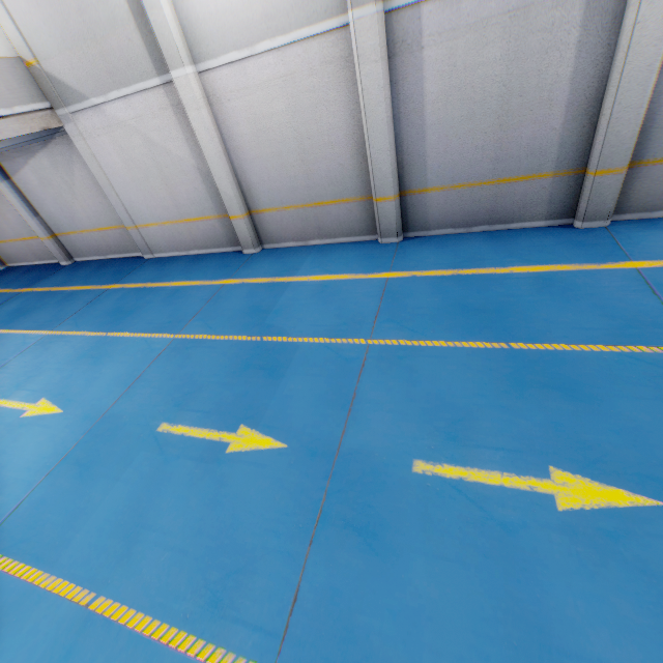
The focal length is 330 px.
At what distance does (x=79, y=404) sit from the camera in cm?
567

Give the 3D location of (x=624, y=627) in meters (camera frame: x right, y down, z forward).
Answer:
(2.09, 2.12, 2.37)

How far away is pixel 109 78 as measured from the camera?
7465mm

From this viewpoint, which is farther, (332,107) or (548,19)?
(332,107)

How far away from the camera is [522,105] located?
5812mm

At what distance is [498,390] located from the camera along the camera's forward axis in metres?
4.12

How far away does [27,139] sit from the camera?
9.16m

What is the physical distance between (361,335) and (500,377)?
216 centimetres

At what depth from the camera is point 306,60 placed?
20.5ft

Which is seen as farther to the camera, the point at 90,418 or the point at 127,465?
the point at 90,418

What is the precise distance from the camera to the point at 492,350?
4633 mm

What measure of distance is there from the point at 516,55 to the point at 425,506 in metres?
6.94

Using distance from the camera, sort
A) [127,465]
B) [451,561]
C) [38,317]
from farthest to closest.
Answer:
[38,317] > [127,465] > [451,561]

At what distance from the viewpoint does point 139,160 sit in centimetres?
859

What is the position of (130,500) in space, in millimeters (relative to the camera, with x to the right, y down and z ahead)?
(-2443, 2054, 4020)

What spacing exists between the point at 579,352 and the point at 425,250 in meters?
3.80

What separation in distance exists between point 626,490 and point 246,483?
3.79 meters

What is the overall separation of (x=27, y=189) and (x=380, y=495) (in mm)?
13972

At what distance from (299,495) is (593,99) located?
7.59 meters

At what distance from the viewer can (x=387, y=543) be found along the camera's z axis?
309cm

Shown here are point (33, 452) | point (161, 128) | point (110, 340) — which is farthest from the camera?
point (161, 128)

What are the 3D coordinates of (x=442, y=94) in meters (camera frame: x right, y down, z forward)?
(2.02, -4.30, 6.02)

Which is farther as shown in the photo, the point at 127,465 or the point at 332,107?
the point at 332,107
